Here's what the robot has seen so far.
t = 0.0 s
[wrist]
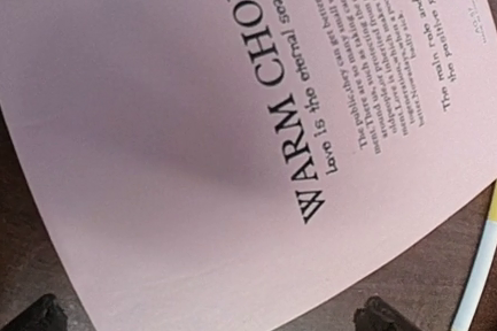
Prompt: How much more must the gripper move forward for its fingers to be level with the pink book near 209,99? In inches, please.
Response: 2.1 inches

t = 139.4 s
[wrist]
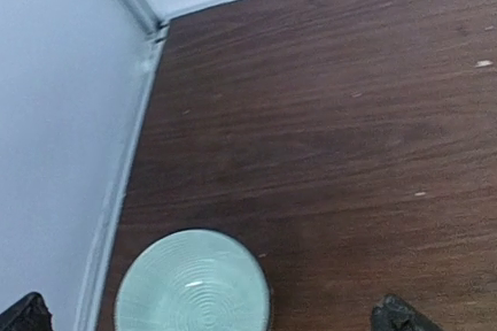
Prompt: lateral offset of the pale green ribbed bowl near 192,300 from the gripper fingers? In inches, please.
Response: left: 0.5 inches

